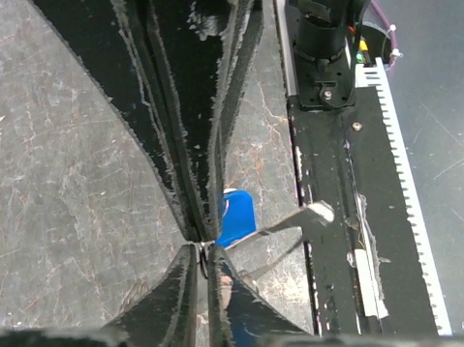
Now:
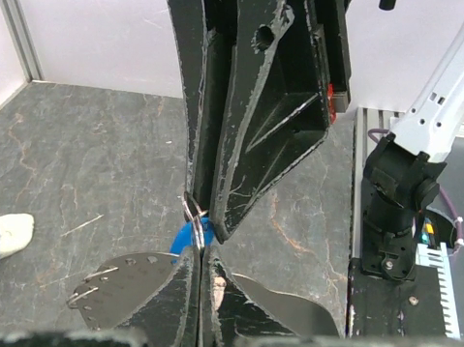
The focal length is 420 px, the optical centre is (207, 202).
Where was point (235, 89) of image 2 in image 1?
moved
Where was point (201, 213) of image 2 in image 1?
moved
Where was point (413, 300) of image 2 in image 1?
[356, 125]
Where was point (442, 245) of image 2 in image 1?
[377, 60]
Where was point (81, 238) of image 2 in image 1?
out of view
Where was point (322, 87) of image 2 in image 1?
moved
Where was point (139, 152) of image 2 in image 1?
[23, 30]
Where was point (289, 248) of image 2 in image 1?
hidden
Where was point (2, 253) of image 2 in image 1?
out of view
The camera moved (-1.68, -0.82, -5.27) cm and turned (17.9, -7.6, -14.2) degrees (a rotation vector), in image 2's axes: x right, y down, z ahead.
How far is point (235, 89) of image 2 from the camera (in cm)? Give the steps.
In image 1: it moved, so can't triangulate
Depth ≈ 16.4 cm
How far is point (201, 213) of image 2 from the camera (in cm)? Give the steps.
In image 1: it moved, so can't triangulate
Depth ≈ 17.4 cm
